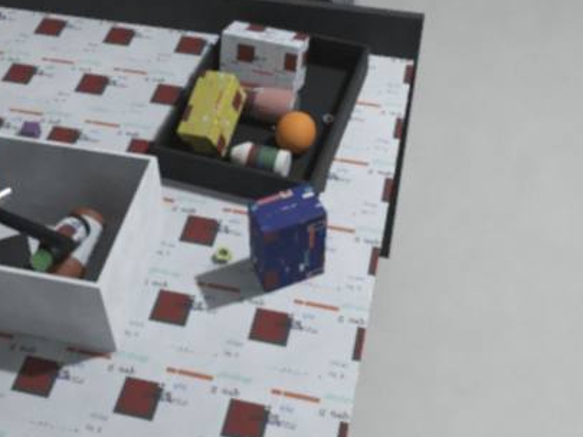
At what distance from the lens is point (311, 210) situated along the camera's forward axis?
4.204 feet

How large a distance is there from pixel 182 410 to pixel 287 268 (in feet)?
0.896

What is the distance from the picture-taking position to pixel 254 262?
1.379 metres

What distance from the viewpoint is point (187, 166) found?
1.486 meters

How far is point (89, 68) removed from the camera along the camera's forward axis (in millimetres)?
1734

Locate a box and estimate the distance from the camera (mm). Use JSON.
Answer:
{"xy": [264, 56], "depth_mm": 1615}

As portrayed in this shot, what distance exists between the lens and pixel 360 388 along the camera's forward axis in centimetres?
202.7

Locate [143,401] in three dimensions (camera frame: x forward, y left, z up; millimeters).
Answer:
(1247, 220, -270)

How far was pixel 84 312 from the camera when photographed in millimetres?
1231

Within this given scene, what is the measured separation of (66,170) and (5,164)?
11.7 centimetres

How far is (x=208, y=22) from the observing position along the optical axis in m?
1.783

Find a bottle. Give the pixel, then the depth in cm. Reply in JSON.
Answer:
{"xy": [259, 157], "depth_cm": 149.6}

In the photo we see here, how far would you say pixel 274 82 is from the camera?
1.637 meters

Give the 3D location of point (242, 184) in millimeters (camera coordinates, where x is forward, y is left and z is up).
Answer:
(1477, 87, 60)

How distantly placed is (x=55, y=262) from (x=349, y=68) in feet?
2.479
